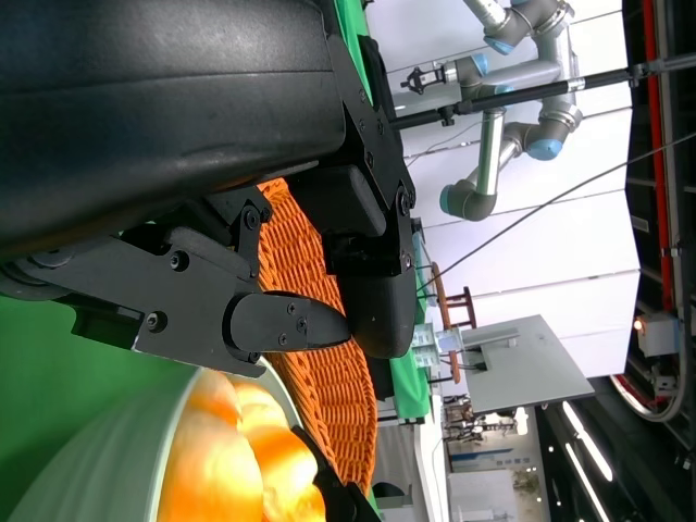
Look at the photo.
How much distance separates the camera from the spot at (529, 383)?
1.32 m.
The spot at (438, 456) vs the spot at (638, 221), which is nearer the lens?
The spot at (438, 456).
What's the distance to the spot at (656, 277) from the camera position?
4.22 m.
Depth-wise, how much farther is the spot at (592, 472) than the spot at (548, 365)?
3.72 m.
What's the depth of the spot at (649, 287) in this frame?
4.30 m.
